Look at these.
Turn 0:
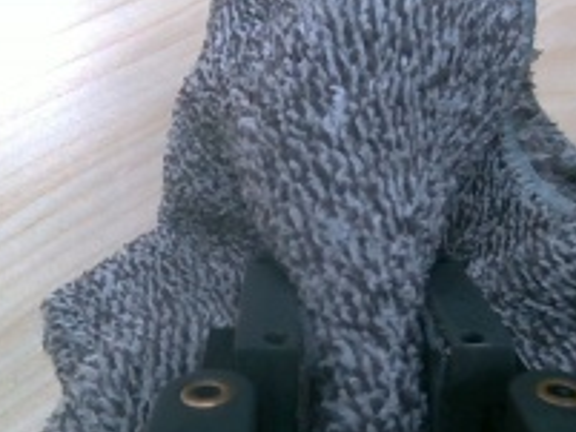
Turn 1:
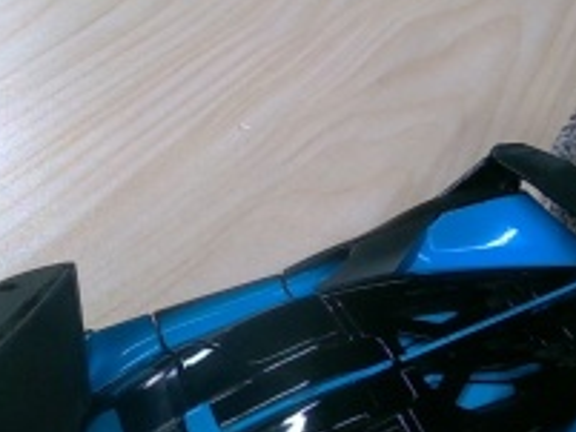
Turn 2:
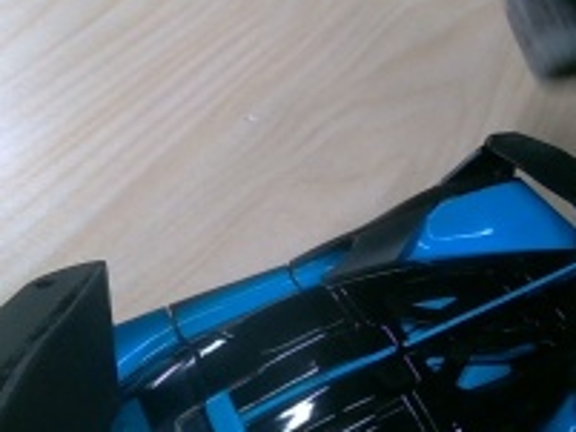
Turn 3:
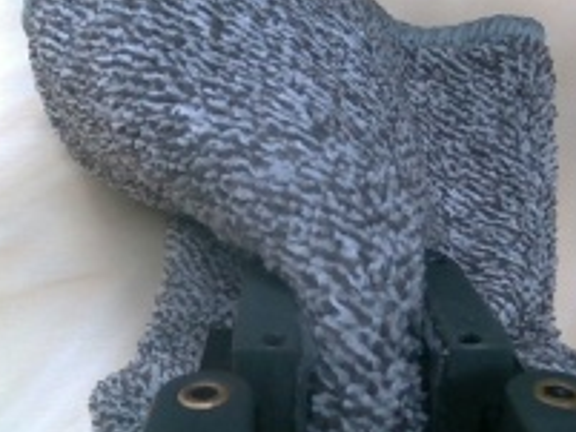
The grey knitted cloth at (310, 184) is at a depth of 78 mm.
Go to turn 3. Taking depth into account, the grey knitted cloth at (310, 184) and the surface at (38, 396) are 89 mm apart.
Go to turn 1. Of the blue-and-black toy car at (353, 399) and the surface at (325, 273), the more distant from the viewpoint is the surface at (325, 273).
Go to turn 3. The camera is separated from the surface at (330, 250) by 73 mm.
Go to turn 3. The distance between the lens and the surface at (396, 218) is 80 mm.
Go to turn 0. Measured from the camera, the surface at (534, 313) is 96 mm away.
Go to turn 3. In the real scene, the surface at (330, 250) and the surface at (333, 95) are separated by 26 mm, point to point.
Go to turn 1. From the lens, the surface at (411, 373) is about 92 mm away.
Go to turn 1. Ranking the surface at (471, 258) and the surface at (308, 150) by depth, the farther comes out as the surface at (308, 150).
